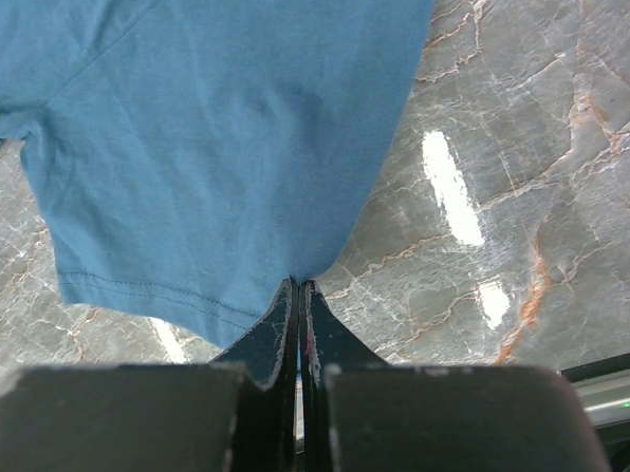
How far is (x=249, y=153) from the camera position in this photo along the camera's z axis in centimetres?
19.2

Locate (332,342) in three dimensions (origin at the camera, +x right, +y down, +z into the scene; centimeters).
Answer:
(0.4, 2.3, 8.9)

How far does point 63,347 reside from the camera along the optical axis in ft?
0.785

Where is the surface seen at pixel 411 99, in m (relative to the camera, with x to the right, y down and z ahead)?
(0.042, -0.059, 0.178)

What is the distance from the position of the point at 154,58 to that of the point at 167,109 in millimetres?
23

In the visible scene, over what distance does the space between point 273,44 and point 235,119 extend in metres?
0.037

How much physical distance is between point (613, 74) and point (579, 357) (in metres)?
0.123

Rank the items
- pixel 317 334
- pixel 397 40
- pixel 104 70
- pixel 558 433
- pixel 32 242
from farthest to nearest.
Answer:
pixel 32 242 → pixel 104 70 → pixel 397 40 → pixel 317 334 → pixel 558 433

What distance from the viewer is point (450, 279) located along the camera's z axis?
193mm

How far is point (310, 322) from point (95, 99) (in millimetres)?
169

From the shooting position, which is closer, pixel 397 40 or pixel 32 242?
pixel 397 40

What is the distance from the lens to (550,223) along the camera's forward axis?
0.592 ft

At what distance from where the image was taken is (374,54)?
173mm

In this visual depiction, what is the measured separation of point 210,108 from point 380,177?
0.278ft

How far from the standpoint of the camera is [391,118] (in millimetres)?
178

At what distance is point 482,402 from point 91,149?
222 millimetres

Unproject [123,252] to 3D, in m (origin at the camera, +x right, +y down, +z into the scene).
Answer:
(-0.101, 0.009, 0.214)

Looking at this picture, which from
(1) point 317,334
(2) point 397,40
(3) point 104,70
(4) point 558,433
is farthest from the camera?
(3) point 104,70

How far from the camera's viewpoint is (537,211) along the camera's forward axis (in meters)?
0.180

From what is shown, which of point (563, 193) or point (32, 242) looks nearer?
point (563, 193)

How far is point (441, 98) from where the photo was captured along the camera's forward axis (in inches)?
6.93

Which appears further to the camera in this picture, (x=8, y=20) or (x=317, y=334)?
(x=8, y=20)

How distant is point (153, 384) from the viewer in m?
0.033
